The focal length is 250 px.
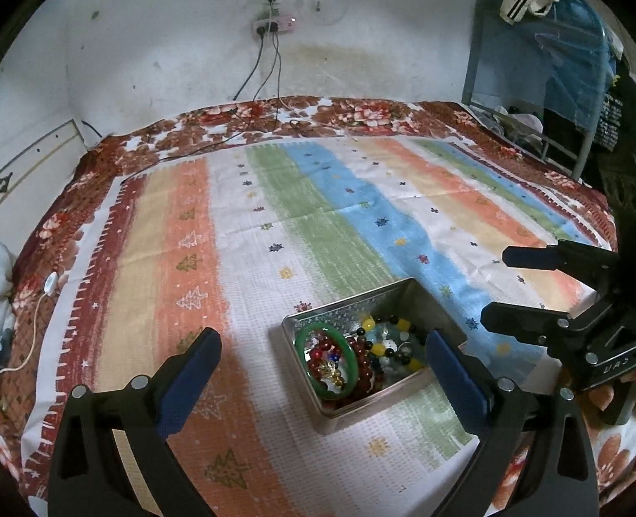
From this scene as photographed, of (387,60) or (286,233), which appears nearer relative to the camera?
(286,233)

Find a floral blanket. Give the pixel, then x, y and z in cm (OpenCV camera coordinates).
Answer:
(360, 112), at (18.4, -64.1, 97.0)

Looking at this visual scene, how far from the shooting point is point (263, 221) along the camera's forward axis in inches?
16.83

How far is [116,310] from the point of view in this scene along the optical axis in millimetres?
264

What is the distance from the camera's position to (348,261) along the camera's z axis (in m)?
0.36

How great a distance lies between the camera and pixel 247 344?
0.829 feet

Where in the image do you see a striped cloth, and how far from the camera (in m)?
[278,203], 0.475 m

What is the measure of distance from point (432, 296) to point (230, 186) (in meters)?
0.47

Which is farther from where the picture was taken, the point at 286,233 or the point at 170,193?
the point at 170,193

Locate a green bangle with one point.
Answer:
(352, 356)

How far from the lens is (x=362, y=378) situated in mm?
223

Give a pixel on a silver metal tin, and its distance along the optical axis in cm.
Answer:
(422, 298), 23.9 cm

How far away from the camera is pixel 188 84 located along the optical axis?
80.9 cm

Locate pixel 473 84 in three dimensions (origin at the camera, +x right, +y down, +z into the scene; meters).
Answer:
(0.983, -1.109, 1.101)

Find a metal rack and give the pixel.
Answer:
[592,125]

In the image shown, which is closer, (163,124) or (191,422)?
(191,422)

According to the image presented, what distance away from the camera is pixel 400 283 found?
24.8 centimetres

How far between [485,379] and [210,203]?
0.51m

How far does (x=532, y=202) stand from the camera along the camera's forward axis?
1.911ft

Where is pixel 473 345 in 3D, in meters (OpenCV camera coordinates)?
(0.191, 0.107, 0.257)

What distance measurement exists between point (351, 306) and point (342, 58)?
3.983ft

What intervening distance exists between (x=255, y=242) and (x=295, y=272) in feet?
0.30
